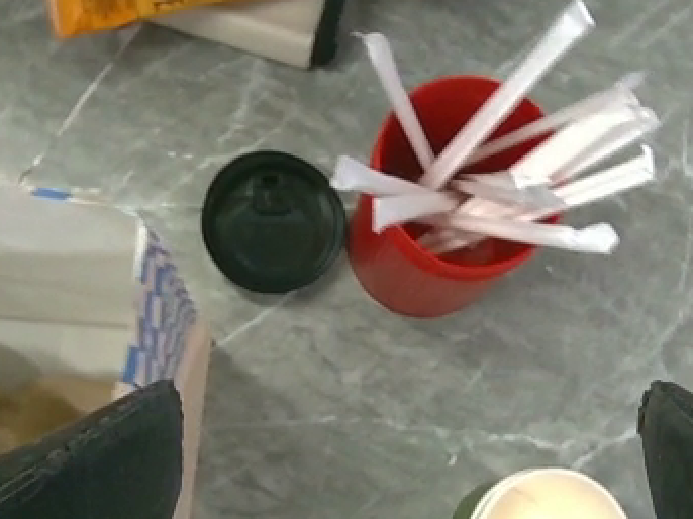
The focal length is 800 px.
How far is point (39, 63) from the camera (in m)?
0.53
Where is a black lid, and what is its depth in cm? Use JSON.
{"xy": [271, 215], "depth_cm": 52.5}
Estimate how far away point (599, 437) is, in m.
0.56
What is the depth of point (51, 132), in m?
0.53
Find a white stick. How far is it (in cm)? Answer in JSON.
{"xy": [572, 27], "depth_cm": 36.8}
